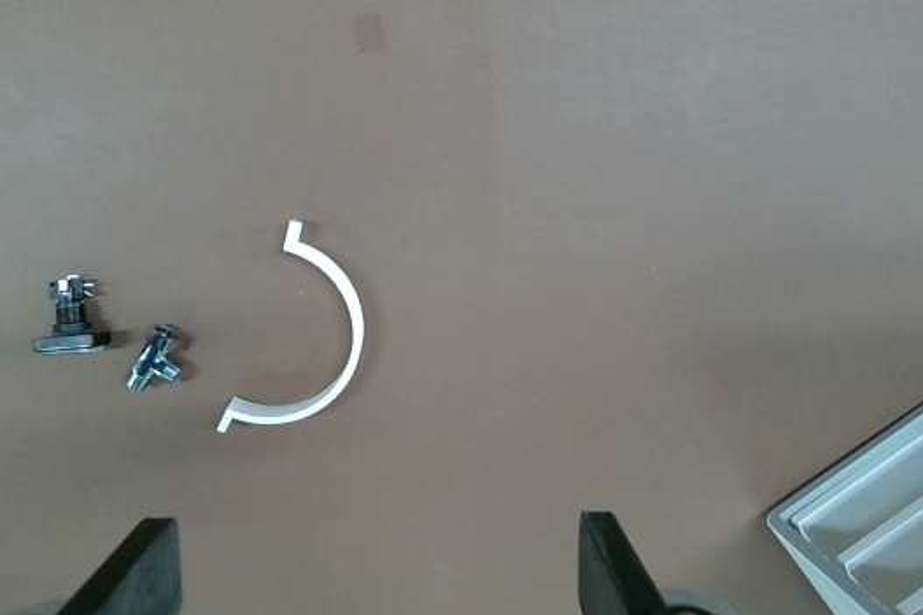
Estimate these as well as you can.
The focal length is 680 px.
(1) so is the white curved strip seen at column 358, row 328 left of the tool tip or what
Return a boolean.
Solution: True
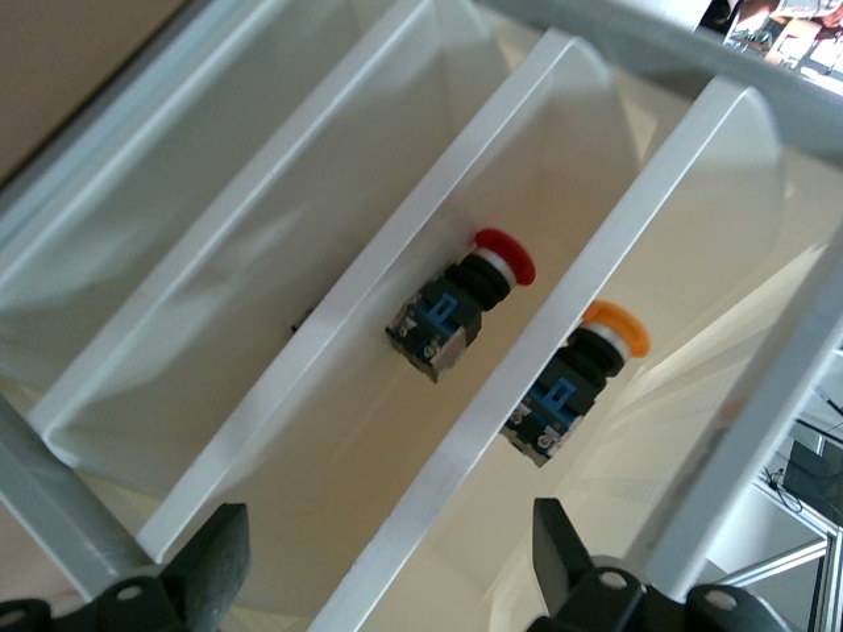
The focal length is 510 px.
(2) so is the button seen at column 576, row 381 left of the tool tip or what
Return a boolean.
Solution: False
